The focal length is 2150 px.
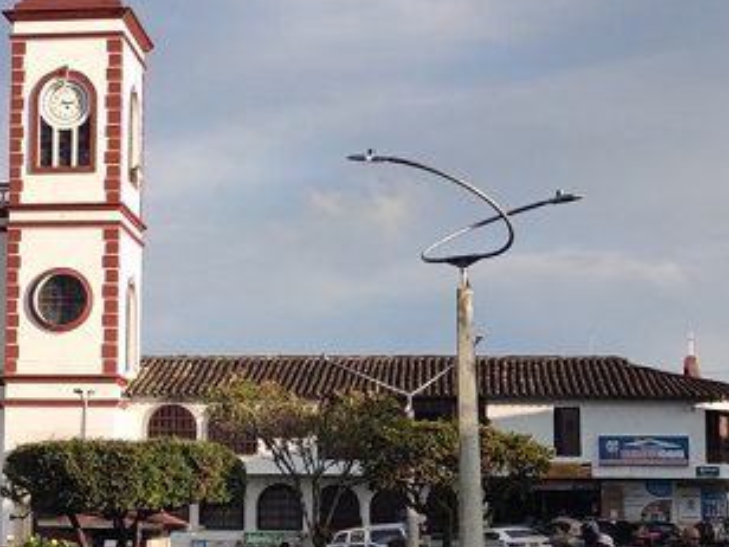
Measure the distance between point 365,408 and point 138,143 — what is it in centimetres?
2720

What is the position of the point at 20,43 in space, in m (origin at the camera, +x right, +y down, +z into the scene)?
(-9.85, -6.57, 61.55)

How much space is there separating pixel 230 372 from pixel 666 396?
14.4 m

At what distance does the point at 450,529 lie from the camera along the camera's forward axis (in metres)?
39.0

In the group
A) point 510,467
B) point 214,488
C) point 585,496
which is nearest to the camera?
point 510,467

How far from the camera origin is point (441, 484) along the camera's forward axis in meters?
37.8

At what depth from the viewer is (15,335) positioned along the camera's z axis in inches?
2354

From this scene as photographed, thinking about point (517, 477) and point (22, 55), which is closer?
point (517, 477)

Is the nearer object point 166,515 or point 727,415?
point 166,515

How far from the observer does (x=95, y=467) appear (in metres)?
46.9

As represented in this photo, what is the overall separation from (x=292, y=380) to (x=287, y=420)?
98.4 feet

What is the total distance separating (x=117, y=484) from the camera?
46824 mm

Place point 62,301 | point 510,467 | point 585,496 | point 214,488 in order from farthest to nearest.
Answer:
1. point 585,496
2. point 62,301
3. point 214,488
4. point 510,467

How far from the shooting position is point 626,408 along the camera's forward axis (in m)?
71.1

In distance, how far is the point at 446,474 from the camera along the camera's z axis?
37541 millimetres

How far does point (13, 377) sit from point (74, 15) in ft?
34.4

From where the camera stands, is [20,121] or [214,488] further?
[20,121]

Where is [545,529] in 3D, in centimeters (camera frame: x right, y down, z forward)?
(559, 788, 6646)

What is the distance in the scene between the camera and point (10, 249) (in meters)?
60.0

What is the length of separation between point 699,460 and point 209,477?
2624cm

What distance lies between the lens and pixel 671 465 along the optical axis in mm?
70710

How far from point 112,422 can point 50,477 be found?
12.7 m

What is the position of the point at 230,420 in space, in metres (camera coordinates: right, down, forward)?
(-2.54, 2.79, 41.10)
